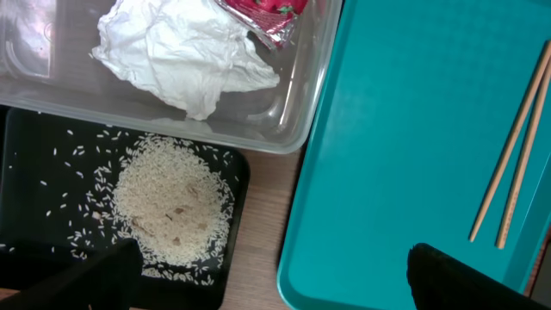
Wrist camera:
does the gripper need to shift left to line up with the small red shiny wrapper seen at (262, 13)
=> Yep
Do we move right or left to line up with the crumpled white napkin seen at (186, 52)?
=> Left
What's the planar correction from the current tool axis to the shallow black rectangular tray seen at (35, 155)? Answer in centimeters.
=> Left by 25.6cm, down by 5.7cm
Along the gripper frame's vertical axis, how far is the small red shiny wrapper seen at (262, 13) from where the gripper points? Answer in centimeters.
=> Up by 7.7cm
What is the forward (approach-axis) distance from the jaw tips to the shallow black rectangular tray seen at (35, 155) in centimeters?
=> 19.4cm
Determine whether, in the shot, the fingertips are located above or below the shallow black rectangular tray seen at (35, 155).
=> Below
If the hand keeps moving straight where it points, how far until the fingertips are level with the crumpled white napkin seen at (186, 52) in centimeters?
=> 19.8cm
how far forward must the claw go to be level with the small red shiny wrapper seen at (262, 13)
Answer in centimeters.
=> 21.6cm
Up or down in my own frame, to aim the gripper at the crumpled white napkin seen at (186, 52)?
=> Up
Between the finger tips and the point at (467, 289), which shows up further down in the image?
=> The point at (467, 289)
